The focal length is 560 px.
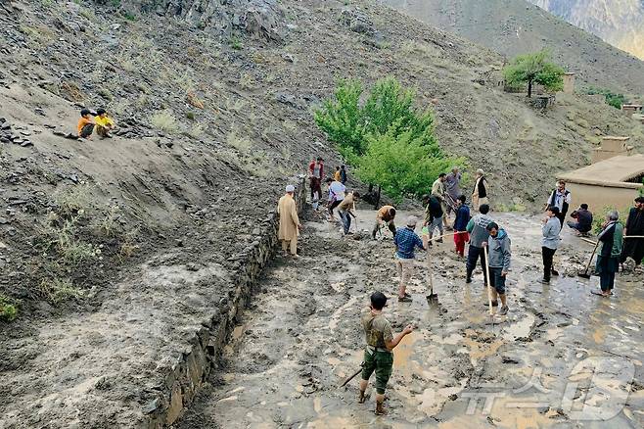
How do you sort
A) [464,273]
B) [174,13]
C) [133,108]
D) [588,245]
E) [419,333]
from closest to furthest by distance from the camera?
[419,333] < [464,273] < [588,245] < [133,108] < [174,13]

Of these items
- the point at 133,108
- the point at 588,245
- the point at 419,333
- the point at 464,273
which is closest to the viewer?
the point at 419,333

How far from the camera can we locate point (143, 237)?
29.5 feet

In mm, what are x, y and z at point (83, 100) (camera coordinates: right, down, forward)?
(-5885, -2815, 13859)

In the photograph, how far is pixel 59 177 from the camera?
349 inches

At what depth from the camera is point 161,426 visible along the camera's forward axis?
504 centimetres

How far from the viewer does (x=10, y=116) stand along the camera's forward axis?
10422 millimetres

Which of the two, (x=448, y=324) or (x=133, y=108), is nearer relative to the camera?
(x=448, y=324)

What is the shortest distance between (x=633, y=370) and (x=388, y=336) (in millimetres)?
3326

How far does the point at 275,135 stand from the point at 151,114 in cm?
660

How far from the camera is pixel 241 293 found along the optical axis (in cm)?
844

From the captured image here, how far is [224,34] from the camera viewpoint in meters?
31.3

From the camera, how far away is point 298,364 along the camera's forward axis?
693 centimetres

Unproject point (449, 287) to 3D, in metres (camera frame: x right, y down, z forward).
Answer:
(2.18, 1.25, 9.59)

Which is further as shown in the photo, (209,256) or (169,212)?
(169,212)

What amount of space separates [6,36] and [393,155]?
36.9ft

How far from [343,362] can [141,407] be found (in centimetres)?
289

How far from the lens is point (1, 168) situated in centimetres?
827

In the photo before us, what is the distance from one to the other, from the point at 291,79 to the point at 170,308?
2439 centimetres

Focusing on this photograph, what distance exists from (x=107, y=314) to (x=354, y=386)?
297 cm

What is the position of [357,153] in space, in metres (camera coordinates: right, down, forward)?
(1.32, -2.26, 20.77)

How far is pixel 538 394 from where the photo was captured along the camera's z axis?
6207 millimetres

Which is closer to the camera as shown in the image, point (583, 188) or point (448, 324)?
point (448, 324)
